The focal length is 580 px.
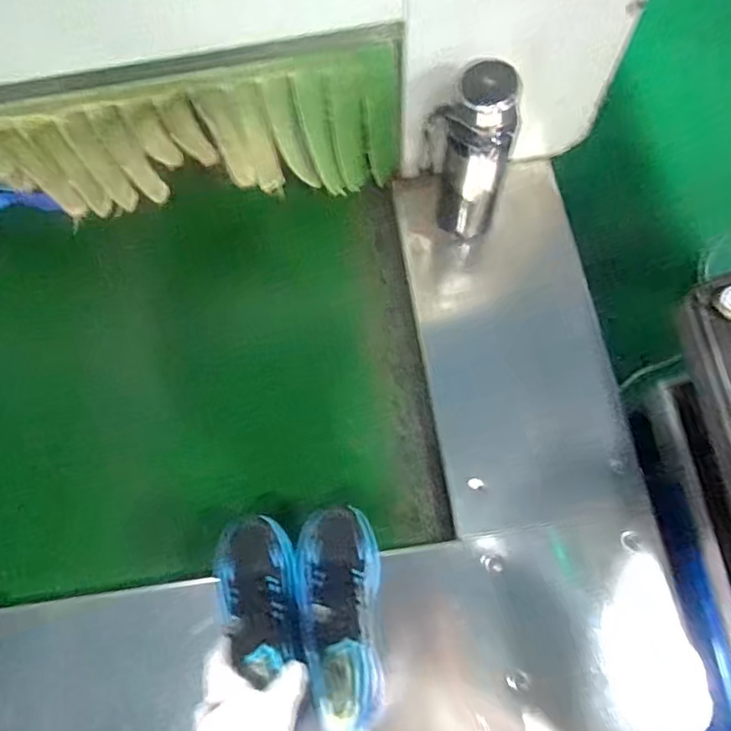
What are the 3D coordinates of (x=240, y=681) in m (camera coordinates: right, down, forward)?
(-0.123, 0.310, 0.554)

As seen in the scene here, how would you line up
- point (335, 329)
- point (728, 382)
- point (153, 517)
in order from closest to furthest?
point (728, 382), point (153, 517), point (335, 329)

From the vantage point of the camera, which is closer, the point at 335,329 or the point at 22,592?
the point at 22,592

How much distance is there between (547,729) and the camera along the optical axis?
712mm

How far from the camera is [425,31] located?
0.671 metres

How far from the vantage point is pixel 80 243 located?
988 millimetres

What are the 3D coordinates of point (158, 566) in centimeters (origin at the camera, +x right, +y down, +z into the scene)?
(-27.3, 26.6, 75.0)

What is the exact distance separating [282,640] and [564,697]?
374 millimetres

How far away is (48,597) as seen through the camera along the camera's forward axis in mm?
712

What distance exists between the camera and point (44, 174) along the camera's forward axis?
2.530 feet

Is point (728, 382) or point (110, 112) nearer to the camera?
point (728, 382)

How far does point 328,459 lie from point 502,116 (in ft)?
1.584

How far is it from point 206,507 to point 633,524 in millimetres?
546

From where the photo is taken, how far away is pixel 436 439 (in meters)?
0.759

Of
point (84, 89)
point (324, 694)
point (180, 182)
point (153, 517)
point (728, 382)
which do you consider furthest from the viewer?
point (180, 182)

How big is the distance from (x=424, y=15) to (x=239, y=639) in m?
0.687

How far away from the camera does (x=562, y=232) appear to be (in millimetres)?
837

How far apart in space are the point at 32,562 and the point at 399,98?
760mm

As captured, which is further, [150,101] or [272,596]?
[150,101]

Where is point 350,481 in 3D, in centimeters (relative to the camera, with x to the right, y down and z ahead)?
(-2.1, 16.2, 79.4)

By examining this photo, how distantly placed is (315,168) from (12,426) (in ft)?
1.866

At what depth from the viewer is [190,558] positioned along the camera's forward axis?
0.754 metres

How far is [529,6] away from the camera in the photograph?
0.670 meters
